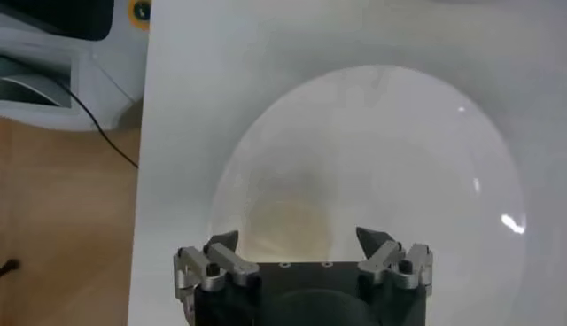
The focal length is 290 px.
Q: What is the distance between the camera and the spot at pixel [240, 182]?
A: ~26.1 cm
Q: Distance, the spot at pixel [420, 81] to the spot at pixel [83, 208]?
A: ~103.4 cm
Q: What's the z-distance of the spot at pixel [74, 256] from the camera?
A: ~93.3 cm
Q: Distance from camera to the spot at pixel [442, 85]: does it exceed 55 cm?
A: no
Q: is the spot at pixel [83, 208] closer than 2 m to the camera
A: yes
